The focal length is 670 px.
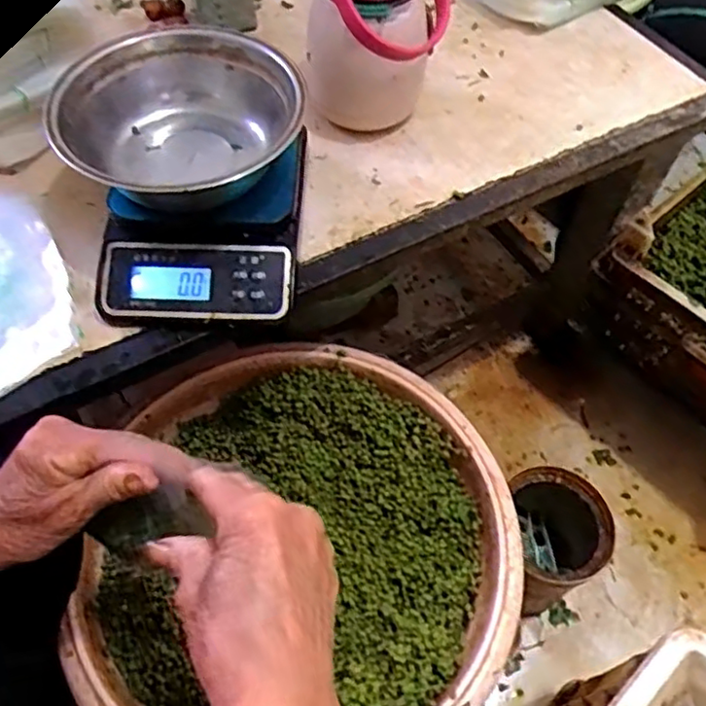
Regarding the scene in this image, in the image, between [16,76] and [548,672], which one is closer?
[16,76]

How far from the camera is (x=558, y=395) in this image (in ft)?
3.288

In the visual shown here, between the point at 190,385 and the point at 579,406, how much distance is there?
0.614 meters

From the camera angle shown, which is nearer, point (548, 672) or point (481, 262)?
point (548, 672)

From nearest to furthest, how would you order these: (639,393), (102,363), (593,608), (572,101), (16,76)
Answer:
1. (102,363)
2. (16,76)
3. (572,101)
4. (593,608)
5. (639,393)

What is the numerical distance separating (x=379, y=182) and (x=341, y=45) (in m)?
0.118

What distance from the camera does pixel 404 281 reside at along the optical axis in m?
1.097

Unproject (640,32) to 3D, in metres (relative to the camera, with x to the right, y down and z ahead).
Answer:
(0.336, -0.374, 0.779)

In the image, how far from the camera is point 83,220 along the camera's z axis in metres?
0.583

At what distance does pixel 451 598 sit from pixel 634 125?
48.9 centimetres

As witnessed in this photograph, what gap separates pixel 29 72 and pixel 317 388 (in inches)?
14.63

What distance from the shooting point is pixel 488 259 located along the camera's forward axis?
1.131m

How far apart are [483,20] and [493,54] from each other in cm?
5.3

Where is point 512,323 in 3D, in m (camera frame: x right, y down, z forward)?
(0.246, -0.046, 1.025)

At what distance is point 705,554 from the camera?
0.888m

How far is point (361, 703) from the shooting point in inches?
19.66

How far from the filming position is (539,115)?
675 millimetres

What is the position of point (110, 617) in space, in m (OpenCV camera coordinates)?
(-0.201, 0.220, 0.553)

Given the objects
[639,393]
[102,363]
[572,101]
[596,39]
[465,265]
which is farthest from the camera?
[465,265]

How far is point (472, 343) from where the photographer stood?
105.1cm

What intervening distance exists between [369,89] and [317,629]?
1.574 ft

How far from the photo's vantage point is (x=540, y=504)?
86.0 cm

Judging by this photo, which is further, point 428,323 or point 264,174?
point 428,323
